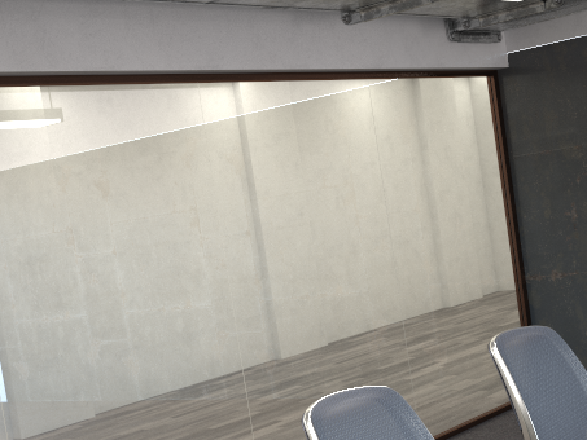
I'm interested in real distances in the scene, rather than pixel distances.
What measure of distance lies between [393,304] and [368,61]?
1.52m

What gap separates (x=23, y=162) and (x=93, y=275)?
2.07ft

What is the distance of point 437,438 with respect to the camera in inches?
293

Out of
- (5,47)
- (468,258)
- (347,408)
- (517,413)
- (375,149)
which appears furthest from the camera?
(468,258)

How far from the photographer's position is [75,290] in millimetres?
5328

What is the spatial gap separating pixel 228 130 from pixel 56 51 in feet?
4.19

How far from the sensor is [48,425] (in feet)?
16.8

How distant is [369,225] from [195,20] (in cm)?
187

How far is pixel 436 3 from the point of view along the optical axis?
21.5ft

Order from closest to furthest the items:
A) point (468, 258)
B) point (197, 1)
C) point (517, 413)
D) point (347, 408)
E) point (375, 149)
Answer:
point (347, 408) < point (517, 413) < point (197, 1) < point (375, 149) < point (468, 258)

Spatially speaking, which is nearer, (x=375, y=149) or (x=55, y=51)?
(x=55, y=51)

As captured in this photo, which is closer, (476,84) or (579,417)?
(579,417)

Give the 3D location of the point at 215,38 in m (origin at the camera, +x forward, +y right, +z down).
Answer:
(6.09, -0.41, -0.95)

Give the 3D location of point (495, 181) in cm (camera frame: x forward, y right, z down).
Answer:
(842, 147, -27)

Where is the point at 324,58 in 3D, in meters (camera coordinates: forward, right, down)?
(6.79, 0.18, -0.94)

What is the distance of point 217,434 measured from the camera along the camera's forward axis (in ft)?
19.5

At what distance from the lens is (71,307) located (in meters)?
5.30

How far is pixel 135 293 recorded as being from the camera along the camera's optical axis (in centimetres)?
561

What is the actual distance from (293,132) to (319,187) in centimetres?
37

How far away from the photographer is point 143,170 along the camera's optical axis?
18.9 ft

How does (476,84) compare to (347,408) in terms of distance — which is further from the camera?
(476,84)

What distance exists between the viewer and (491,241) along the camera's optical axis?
8.30 meters

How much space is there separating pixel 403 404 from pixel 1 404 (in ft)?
7.97
